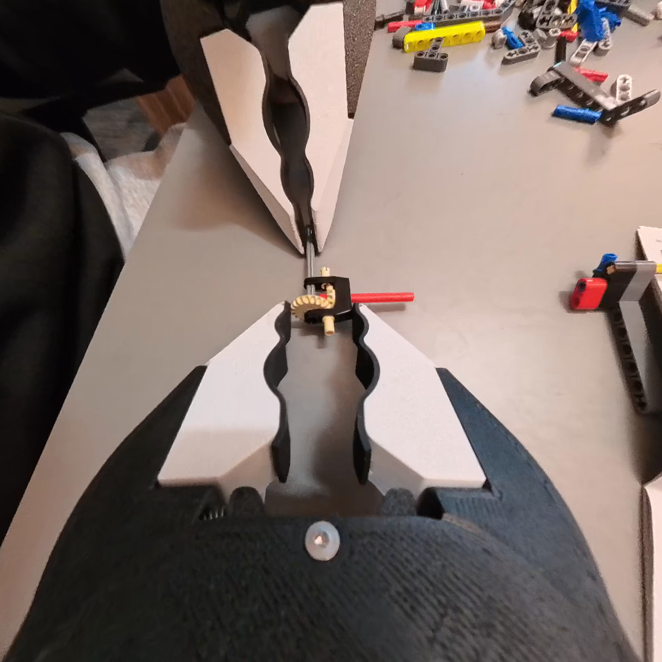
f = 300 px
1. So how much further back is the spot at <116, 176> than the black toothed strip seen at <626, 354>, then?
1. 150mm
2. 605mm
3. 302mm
1. 150mm
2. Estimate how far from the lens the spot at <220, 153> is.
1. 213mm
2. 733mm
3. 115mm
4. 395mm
1. 213mm
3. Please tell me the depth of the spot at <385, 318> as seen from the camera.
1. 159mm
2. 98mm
1. 159mm
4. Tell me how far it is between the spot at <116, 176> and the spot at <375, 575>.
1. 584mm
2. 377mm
2. 377mm
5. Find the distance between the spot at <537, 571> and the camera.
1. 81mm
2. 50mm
2. 50mm
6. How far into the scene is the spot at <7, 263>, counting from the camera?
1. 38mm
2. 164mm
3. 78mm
2. 164mm
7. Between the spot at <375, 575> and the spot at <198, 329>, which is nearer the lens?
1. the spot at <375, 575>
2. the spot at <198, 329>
1. the spot at <375, 575>
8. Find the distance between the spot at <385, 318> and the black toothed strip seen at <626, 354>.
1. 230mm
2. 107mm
2. 107mm
